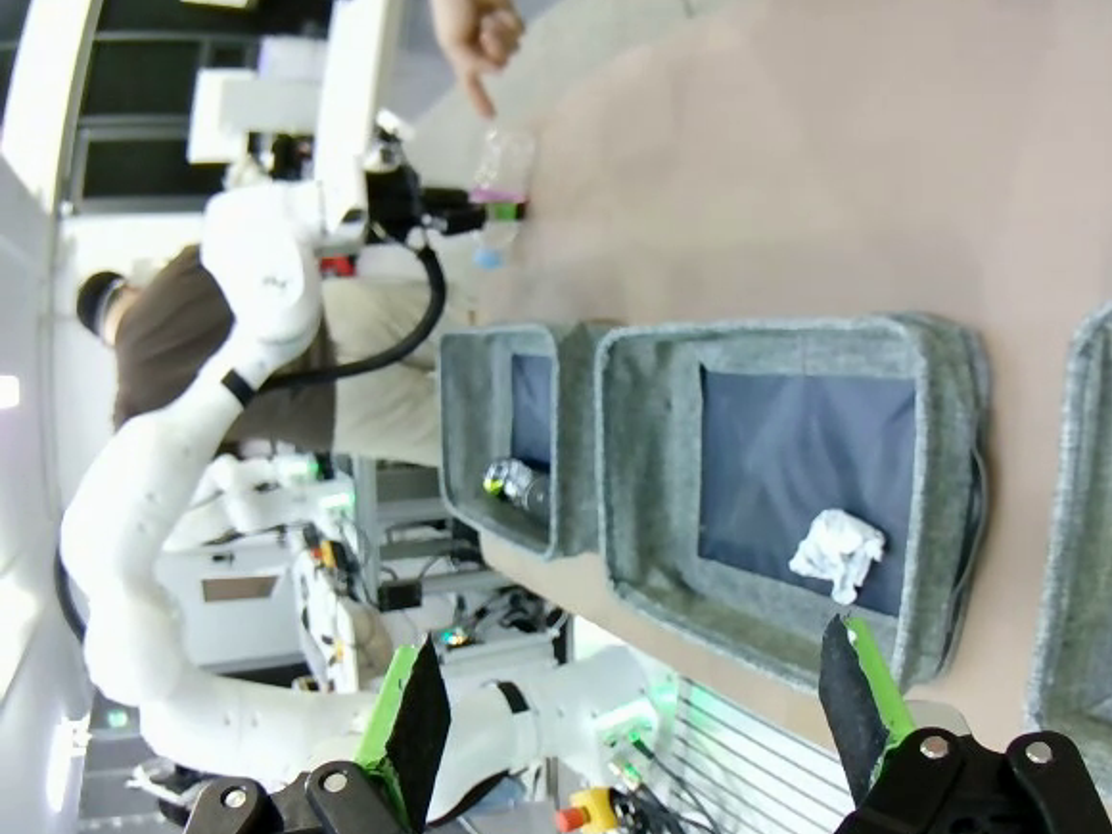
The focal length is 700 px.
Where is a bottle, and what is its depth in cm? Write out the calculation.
Pixel: (505, 169)
Edges: (472, 192), (523, 204)
Apparent span = sqrt((523 - 472)**2 + (204 - 192)**2) = 52 px
True span ~ 6.2 cm
Distance from the camera = focal length * true span / apparent span = 700 * 6.2 / 52 = 83.5 cm
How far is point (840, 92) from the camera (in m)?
0.427
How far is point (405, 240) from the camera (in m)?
0.735
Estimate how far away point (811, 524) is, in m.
0.482
